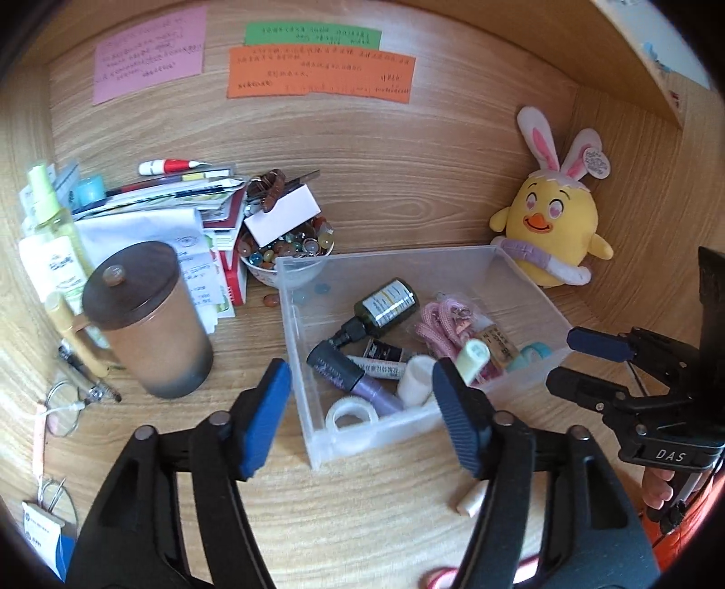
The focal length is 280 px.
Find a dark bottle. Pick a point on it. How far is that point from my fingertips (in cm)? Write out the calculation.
Where the fingertips would meet: pixel (362, 366), depth ≈ 13.1 cm
Dark bottle: pixel (389, 305), depth ≈ 25.4 cm
Ahead = object depth − fingertip depth = 25.4 − 13.1 = 12.3 cm
Right of the fingertips ≈ 2.4 cm
Down from the fingertips ≈ -2.4 cm
Total distance = √(ahead² + right² + down²) = √(12.3² + 2.4² + (-2.4)²) = 12.8 cm
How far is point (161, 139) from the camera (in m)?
0.215
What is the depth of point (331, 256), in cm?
24.8
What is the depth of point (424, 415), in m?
0.148
